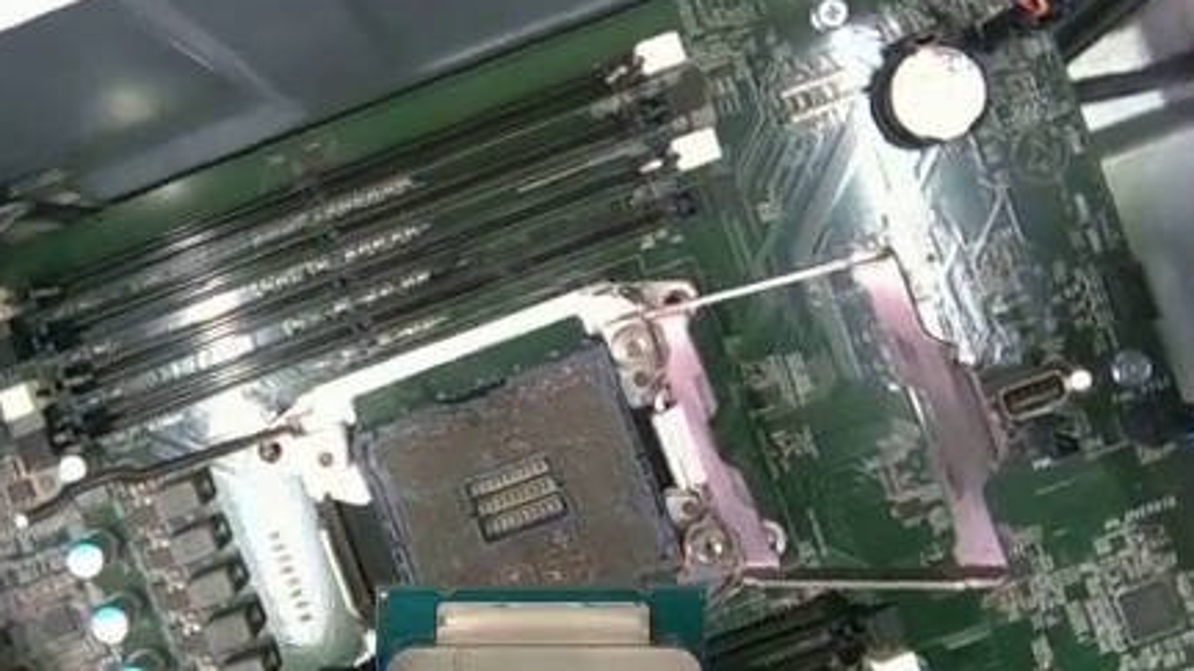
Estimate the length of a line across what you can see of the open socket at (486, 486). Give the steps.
Physical span ≈ 6.4 cm
Endpoints: (371, 518), (653, 441)
Span in the image = √((653 − 371)² + (518 − 441)²) = 292 px
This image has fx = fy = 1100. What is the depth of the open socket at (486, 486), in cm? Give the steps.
Depth = focal length × physical span ÷ span in the image = 1100 × 6.4 ÷ 292 = 24.1 cm
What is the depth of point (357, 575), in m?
0.239
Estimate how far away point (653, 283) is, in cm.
23.7
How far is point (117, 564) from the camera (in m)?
0.243
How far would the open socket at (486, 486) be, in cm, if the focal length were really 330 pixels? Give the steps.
Depth = focal length × physical span ÷ span in the image = 330 × 6.4 ÷ 292 = 7.2 cm
